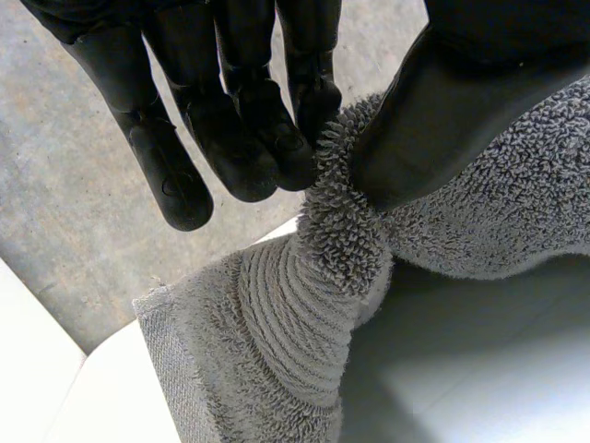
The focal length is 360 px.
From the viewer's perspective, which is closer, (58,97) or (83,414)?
(83,414)

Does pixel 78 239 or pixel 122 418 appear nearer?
pixel 122 418

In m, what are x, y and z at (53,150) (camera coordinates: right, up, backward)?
(-0.406, 0.123, -0.600)

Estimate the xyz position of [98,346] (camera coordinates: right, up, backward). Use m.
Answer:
(-0.364, -0.225, -0.661)

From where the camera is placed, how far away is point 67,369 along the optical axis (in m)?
0.57

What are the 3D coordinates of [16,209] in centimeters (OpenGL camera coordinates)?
(-46.6, 2.4, -59.7)

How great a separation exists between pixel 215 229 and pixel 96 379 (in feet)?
1.02

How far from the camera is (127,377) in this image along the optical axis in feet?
1.55

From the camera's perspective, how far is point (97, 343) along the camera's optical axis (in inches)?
25.95

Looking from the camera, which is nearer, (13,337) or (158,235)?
(13,337)

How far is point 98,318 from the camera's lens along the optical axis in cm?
65.9

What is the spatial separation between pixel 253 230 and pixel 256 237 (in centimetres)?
1.7

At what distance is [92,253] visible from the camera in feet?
2.10

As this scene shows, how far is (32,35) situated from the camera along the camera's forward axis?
569 millimetres

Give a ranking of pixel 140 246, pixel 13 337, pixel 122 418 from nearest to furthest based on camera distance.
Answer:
pixel 122 418 < pixel 13 337 < pixel 140 246

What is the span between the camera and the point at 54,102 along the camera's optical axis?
59.1cm

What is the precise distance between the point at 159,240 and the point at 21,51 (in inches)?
14.47

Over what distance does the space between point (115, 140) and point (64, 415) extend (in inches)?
16.79

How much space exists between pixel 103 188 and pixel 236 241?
0.833 ft

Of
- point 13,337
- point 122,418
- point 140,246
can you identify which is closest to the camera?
point 122,418

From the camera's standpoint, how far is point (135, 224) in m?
0.66

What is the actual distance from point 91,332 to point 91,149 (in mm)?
331

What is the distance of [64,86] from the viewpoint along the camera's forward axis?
1.942 feet
